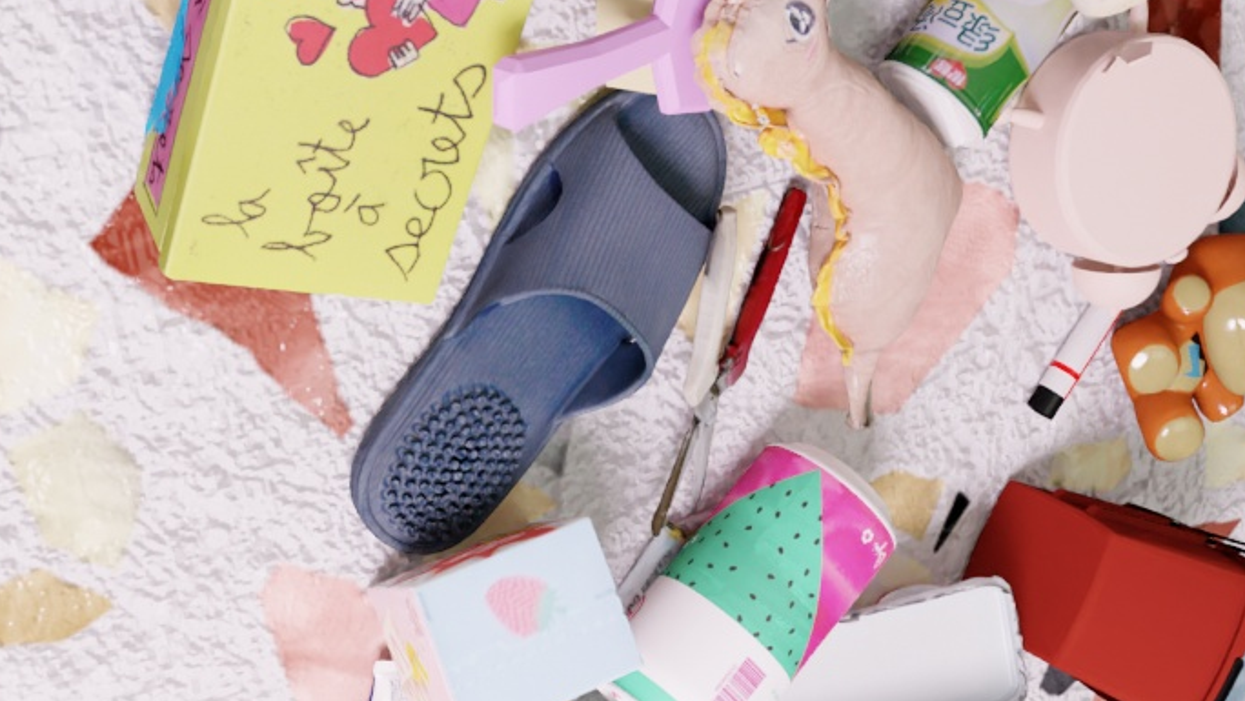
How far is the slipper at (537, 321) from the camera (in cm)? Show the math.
Edge pixels: (692, 113), (417, 555)
True span across the view ~ 24.7 cm
Span in pixels = sqrt((692 - 417)**2 + (555 - 113)**2) = 521 px
Focal length ~ 1670 px
Distance from the camera = focal length * true span / span in pixels = 1670 * 24.7 / 521 = 79.2 cm
